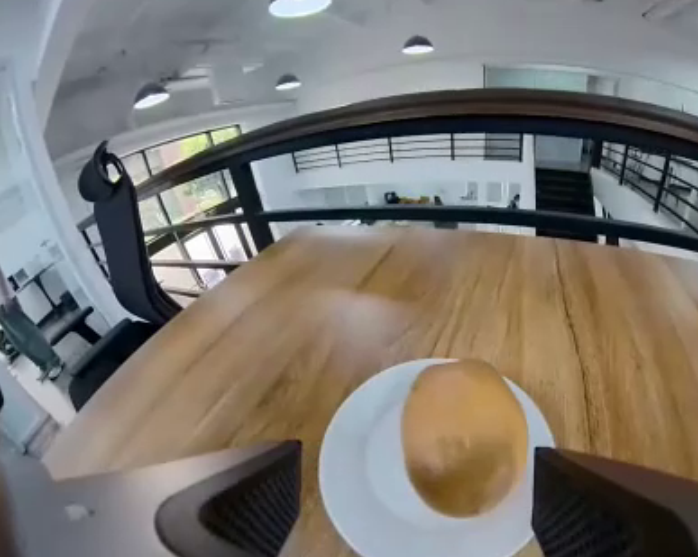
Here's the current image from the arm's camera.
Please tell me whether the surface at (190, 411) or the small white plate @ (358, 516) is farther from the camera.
the surface at (190, 411)
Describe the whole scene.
A wooden table holds a white plate with a smooth, rounded, orange-brown object on it, and two dark gripper fingers reach in from the bottom of the view. Beyond the table is a dark railing overlooking a bright, white-walled indoor space with large windows and hanging lamps. A black chair stands to the left of the table.
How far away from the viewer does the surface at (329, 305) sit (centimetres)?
about 32.6 cm
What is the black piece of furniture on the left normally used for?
Sitting on.
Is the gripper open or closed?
It is open.
